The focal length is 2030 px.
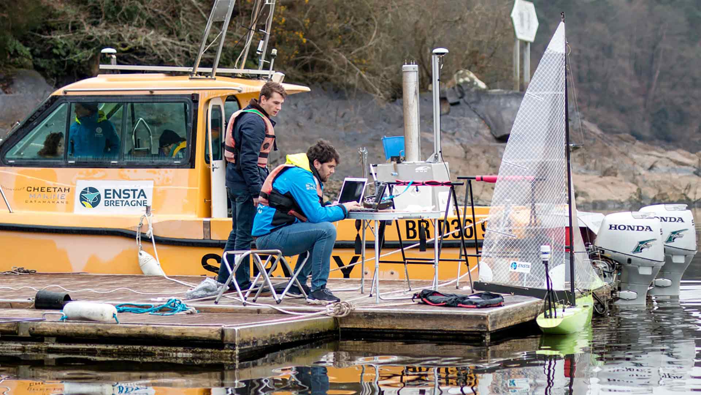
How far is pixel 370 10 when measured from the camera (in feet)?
142

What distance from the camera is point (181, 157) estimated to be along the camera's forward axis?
18406 millimetres

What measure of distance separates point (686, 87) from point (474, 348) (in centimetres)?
5078

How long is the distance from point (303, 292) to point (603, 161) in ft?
108

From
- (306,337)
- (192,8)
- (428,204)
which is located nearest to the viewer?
(306,337)

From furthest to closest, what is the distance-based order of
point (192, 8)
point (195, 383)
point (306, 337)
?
point (192, 8) > point (306, 337) > point (195, 383)

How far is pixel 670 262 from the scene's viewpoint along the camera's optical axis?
1955 cm

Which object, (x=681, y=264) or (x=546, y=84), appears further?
(x=681, y=264)

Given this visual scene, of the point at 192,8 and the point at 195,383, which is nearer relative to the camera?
the point at 195,383

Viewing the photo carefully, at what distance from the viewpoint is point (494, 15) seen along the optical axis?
159 feet

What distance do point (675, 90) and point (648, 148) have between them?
513 inches

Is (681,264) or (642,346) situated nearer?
(642,346)

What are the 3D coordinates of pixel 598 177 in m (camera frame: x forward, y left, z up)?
(46.03, -5.63, 0.46)

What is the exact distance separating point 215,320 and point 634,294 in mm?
5806

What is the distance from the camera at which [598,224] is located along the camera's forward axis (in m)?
19.5

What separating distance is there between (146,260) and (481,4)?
3079 cm

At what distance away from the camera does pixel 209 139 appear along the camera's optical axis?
722 inches

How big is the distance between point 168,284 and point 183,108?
6.16 ft

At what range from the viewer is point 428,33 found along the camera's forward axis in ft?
149

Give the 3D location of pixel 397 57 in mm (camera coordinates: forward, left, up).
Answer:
(45875, -1061, 3165)

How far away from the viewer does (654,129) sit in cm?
6187

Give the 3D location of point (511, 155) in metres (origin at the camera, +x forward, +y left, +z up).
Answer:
(15.01, -1.19, 0.31)

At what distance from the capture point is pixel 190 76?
1870 centimetres
